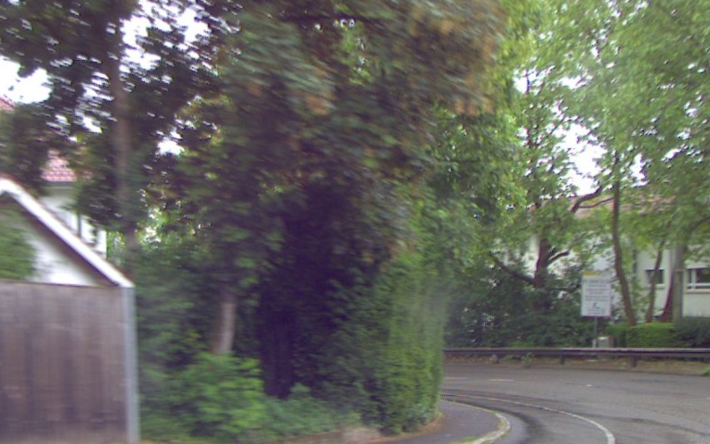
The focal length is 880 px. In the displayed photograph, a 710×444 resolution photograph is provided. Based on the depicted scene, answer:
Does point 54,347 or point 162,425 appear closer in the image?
point 54,347

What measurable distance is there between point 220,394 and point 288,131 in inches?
130

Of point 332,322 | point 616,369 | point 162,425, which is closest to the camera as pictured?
point 162,425

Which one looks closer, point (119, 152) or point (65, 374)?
point (65, 374)

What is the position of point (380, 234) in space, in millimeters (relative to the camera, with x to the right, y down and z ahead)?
(307, 178, 12417)

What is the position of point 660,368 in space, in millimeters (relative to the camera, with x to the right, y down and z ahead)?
(10665, 5158, 34095)

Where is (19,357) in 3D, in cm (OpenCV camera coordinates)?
(-355, 135, 883)

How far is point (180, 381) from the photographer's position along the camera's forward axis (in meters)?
11.1

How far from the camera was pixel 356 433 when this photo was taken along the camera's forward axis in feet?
46.4

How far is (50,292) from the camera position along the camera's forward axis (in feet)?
30.1

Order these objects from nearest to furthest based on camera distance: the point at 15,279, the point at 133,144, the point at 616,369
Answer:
the point at 15,279
the point at 133,144
the point at 616,369

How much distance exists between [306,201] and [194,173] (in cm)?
213

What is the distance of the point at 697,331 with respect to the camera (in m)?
39.4

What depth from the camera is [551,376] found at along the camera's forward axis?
34749 mm

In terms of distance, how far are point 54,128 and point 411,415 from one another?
8327mm

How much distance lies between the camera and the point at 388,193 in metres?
13.7

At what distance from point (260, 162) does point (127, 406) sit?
3.47 metres

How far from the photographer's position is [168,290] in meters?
12.2

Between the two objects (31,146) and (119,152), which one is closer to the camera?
(119,152)

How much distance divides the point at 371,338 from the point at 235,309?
7.40ft

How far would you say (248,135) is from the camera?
36.0ft

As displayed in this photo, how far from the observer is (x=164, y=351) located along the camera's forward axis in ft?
36.5

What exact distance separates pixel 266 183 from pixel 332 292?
76.7 inches
